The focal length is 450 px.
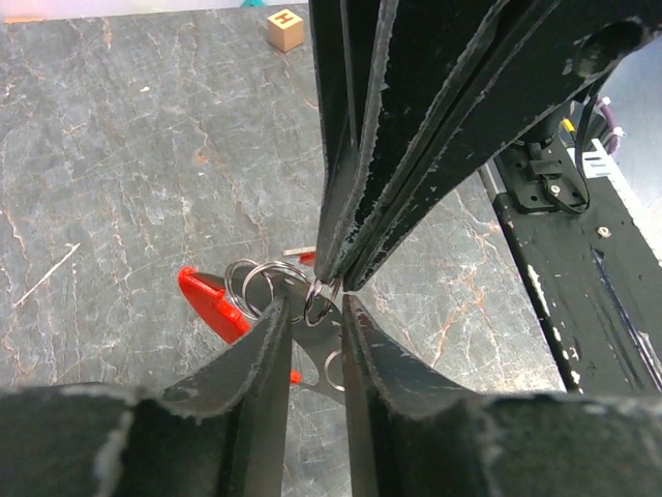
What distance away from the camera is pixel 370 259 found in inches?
4.42

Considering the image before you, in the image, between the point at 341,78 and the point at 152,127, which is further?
the point at 152,127

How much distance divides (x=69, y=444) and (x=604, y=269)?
0.425 m

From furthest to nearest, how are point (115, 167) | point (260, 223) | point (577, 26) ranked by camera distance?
point (115, 167)
point (260, 223)
point (577, 26)

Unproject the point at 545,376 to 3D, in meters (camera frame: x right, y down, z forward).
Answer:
(0.158, 0.094, 0.331)

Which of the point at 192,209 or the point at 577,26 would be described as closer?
the point at 577,26

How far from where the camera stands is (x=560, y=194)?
411mm

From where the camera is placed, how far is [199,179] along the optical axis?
1.373 feet

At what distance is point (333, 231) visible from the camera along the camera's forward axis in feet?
0.361

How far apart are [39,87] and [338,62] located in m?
0.507

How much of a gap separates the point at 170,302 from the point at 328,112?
0.915 feet

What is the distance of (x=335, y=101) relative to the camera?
0.379 ft

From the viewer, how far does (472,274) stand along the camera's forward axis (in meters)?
0.375

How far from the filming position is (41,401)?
0.033 metres

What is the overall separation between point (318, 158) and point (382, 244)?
0.341 meters

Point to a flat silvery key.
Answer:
(323,355)

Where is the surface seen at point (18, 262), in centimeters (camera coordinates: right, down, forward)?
(-26.3, 1.2, 36.6)

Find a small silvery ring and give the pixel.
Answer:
(317, 301)

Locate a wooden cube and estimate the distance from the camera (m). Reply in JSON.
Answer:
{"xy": [284, 29], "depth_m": 0.505}

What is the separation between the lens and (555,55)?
68mm
